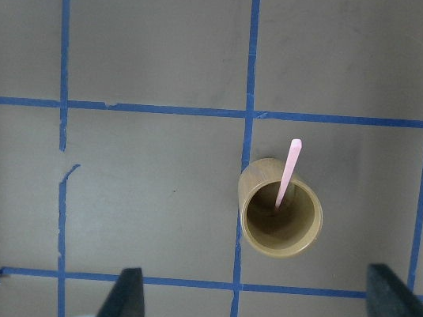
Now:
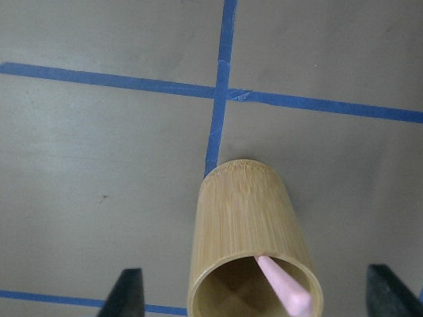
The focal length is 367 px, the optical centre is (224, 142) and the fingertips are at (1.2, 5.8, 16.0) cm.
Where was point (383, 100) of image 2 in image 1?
[353, 111]
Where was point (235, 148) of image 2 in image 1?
[260, 150]
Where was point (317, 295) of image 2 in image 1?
[319, 213]
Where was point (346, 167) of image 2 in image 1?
[337, 160]
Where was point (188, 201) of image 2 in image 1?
[231, 191]
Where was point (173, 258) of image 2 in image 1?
[222, 237]
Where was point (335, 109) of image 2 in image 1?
[323, 120]
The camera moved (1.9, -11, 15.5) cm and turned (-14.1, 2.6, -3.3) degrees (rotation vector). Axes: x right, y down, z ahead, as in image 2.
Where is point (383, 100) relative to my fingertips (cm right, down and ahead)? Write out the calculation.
Match in image 1: (353, 111)
Lens distortion: small
Without the rotation = (353, 111) rotated by (14.1, -2.6, 3.3) degrees = (345, 25)
Parallax in y = 25 − 100 = -75 px
Pixels from centre = 25 − 142 = -117 px
Depth = (focal length × move down − pixels from centre × move ahead) ÷ parallax = (367 × (-11) − (-117) × 15.5) ÷ (-75) = (-4037 − (-1813.5)) ÷ (-75) = -2223.5 ÷ (-75) = 29.6 cm
Right of the camera = (x − centre x) × depth ÷ focal length = (383 − 224) × 29.6 ÷ 367 = 12.8 cm
Down from the camera = (y − centre y) × depth ÷ focal length = (100 − 142) × 29.6 ÷ 367 = -3.4 cm
Offset = (right, down, depth) − fingertips = (12.8, -3.4, 29.6) − (1.2, 5.8, 16.0) = (11.6, -9.2, 13.6) cm
If I closed now, would that point be between the fingertips? no
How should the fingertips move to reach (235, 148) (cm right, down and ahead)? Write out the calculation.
Match in image 1: (260, 150)
Lens distortion: small
Without the rotation = (260, 150) rotated by (14.1, -2.6, 3.3) degrees = (246, 60)
Parallax in y = 60 − 148 = -88 px
Pixels from centre = 60 − 142 = -82 px
Depth = (focal length × move down − pixels from centre × move ahead) ÷ parallax = (367 × (-11) − (-82) × 15.5) ÷ (-88) = (-4037 − (-1271)) ÷ (-88) = -2766 ÷ (-88) = 31.4 cm
Right of the camera = (x − centre x) × depth ÷ focal length = (235 − 224) × 31.4 ÷ 367 = 0.9 cm
Down from the camera = (y − centre y) × depth ÷ focal length = (148 − 142) × 31.4 ÷ 367 = 0.5 cm
Offset = (right, down, depth) − fingertips = (0.9, 0.5, 31.4) − (1.2, 5.8, 16.0) = (-0.3, -5.3, 15.4) cm
If I closed now, would that point be between the fingertips? no
